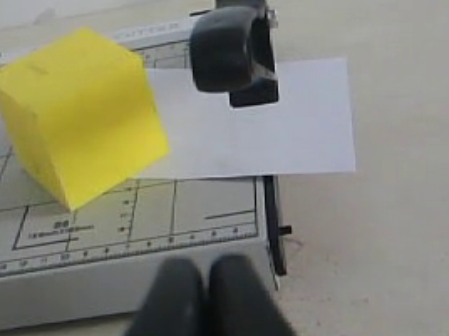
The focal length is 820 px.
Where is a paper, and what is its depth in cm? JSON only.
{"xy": [299, 134], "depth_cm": 41.9}
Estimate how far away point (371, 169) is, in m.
0.445
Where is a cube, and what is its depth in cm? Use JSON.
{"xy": [74, 101], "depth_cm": 38.9}
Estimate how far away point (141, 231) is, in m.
0.384
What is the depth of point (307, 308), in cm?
37.3
